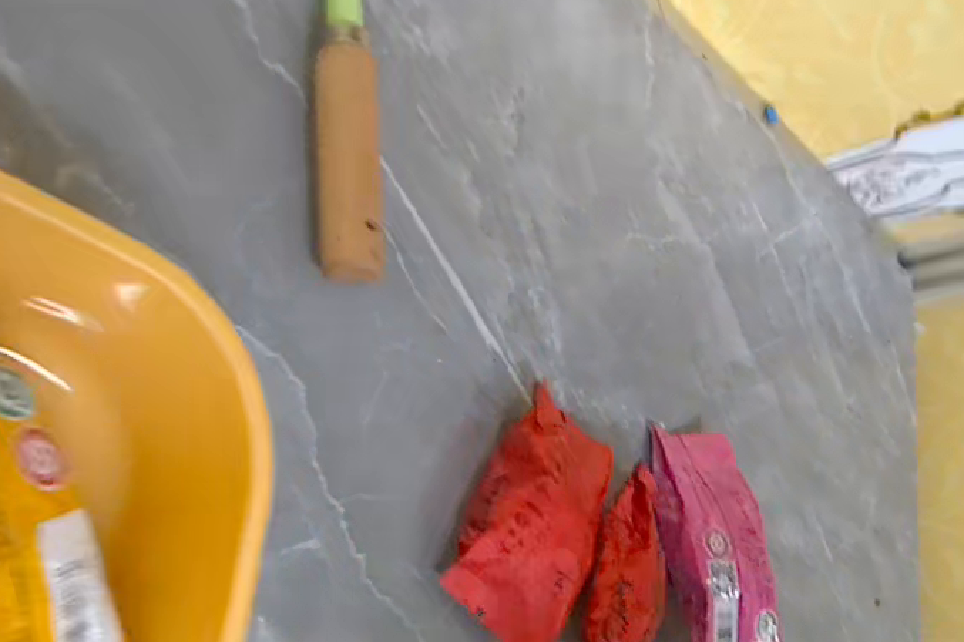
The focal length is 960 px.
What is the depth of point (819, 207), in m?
0.687
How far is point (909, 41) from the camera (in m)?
0.617
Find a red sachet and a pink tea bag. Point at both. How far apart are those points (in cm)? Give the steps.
Red sachet: at (523, 557), depth: about 37.0 cm
Pink tea bag: at (712, 521), depth: about 46.4 cm
Offset across the image: about 9.3 cm
Depth offset = 46.4 - 37.0 = 9.4 cm
Distance = sqrt(offset across the image^2 + depth offset^2) = sqrt(9.3^2 + 9.4^2) = 13.2 cm
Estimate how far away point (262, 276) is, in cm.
32.9
